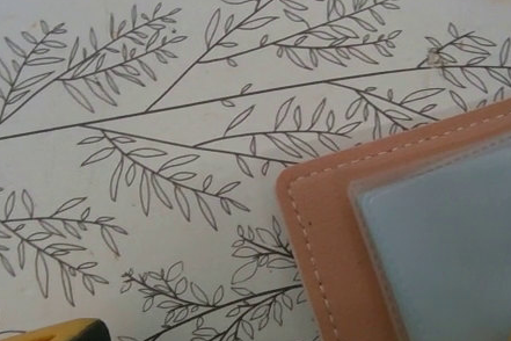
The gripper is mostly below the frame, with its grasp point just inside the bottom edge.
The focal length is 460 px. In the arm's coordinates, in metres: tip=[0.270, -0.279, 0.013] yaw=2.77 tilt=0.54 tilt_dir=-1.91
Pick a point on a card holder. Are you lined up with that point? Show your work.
Card holder: pixel (327, 275)
Going straight down, the gripper lands at: (308, 331)
Gap right in the image ≈ 0.005 m
Gap up in the image ≈ 0.013 m
Image right, in the arm's axes = (cos(yaw), sin(yaw)) = (cos(2.77), sin(2.77)) = (-0.932, 0.363)
Image up, in the arm's axes = (-sin(yaw), cos(yaw)) = (-0.363, -0.932)
Move = gap right × image right + gap up × image up = 0.005 × (-0.932, 0.363) + 0.013 × (-0.363, -0.932) = (-0.009, -0.010) m
Goal = tip + move = (0.270, -0.279) + (-0.009, -0.010) = (0.261, -0.289) m
Length of the move = √((-0.009)² + (-0.010)²) = 0.013 m
Lined up (within 0.02 m)? 0.013 < 0.02, so yes
